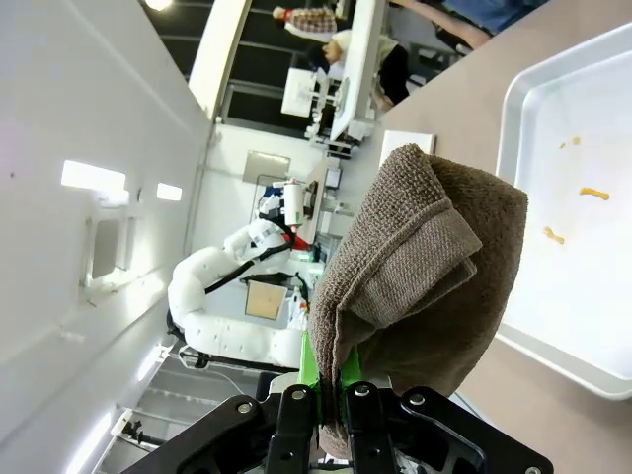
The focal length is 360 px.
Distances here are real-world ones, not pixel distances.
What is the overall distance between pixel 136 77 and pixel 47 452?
3.204m

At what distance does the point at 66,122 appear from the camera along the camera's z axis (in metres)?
1.918

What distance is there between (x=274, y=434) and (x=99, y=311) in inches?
132.21

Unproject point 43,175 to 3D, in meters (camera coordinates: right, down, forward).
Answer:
(-1.720, -0.429, 1.801)

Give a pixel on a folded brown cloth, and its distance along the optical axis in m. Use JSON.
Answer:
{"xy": [424, 266], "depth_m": 0.103}

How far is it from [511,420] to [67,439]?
321.4cm

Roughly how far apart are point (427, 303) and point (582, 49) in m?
0.403

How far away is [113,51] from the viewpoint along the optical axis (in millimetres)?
2211

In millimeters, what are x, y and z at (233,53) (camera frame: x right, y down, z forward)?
(-1340, -3080, 5237)

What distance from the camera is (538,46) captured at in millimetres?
398

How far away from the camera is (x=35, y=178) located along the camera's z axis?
1715 millimetres

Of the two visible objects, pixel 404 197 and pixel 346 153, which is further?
pixel 346 153

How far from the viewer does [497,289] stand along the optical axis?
12.5cm

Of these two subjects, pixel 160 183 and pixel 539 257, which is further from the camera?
pixel 160 183

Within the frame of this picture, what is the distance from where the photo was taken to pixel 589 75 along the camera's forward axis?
0.990 feet

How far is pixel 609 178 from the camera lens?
0.911 feet

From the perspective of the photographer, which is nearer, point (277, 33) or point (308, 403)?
point (308, 403)

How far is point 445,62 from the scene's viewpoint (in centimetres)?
232.5
